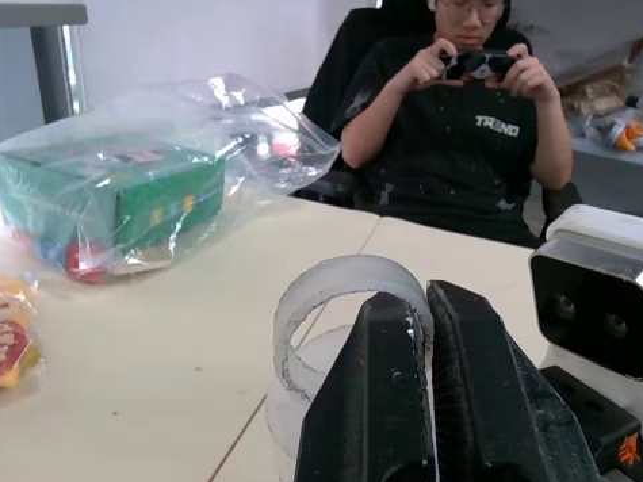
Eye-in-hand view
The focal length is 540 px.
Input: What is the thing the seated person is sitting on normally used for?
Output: It is a chair, used for sitting on.
Input: At what distance from the camera does point <580, 406> appear (inches)? A rough figure will do.
Output: 7
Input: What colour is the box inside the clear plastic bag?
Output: Mostly green
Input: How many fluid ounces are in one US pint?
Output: 16 fluid ounces
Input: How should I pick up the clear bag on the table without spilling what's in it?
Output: Support it from underneath with both hands
Input: What depth does the camera see point <3, 96> at (inches)? A rough figure will do.
Output: 32
Input: Tell me how far into the scene the person at <467, 111> sits, measured from the camera. (in inches) A rough figure will do.
Output: 44
